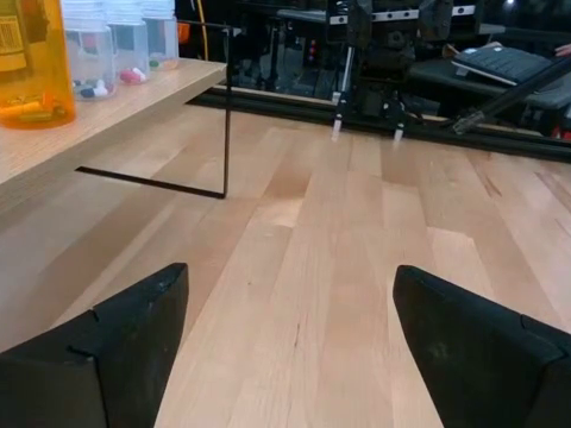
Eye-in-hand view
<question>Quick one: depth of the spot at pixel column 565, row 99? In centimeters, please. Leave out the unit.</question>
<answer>76.4</answer>
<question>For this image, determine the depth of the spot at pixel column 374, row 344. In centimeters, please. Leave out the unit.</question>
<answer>27.4</answer>
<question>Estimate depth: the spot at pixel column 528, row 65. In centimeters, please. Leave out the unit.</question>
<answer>84.0</answer>
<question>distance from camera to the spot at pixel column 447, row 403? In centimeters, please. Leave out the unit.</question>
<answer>8.4</answer>
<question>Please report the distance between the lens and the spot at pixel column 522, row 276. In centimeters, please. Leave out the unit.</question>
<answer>36.9</answer>
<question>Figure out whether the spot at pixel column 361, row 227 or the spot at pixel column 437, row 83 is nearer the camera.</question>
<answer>spot at pixel column 361, row 227</answer>
